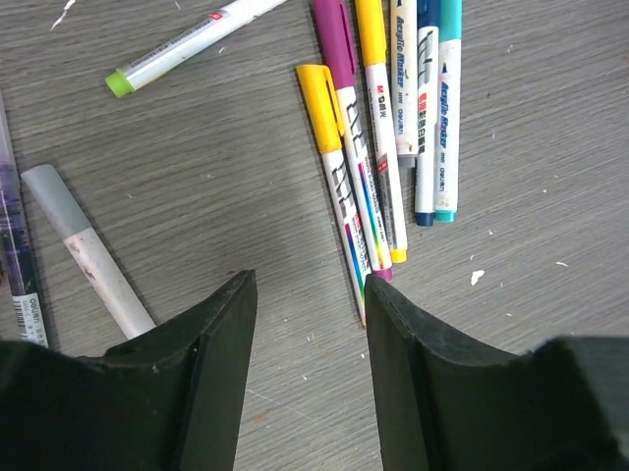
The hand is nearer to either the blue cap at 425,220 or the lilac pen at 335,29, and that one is the blue cap.
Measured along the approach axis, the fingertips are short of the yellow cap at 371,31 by 107 mm.
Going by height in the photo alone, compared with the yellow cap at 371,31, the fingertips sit lower.
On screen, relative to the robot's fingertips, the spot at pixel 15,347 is lower.
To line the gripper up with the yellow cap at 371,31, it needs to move 29 mm to the right.
